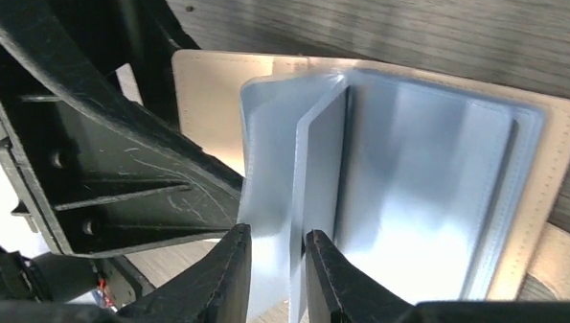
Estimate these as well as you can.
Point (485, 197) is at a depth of 0.144 metres.
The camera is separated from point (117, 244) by 0.157 metres.
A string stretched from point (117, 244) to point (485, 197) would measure 0.137 metres.
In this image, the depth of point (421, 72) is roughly 0.156 metres.
